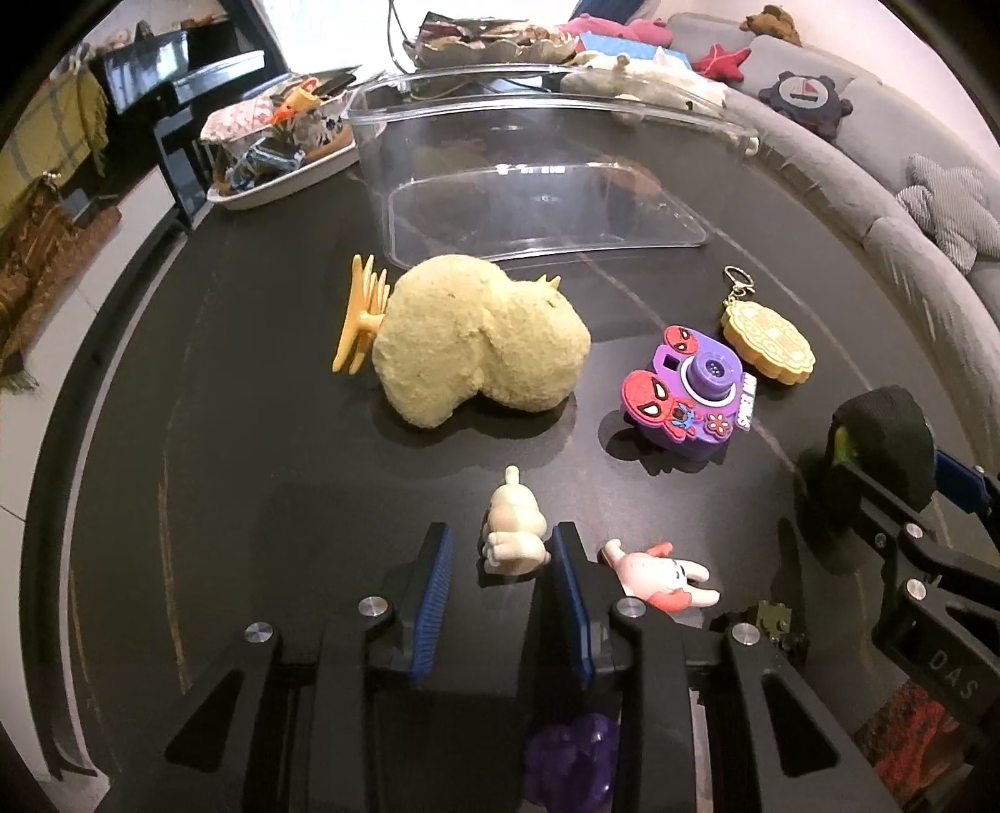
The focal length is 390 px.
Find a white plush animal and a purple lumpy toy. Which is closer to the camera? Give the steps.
White plush animal: pixel (515, 526), depth ≈ 11.6 cm
Purple lumpy toy: pixel (570, 763), depth ≈ 7.6 cm
Compare the depths: 7.6 < 11.6
Closer to the camera: purple lumpy toy
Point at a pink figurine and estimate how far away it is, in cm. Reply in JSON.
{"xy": [650, 577], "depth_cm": 10.8}
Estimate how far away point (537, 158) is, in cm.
14.7
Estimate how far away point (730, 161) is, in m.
0.153
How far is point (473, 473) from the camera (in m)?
0.143
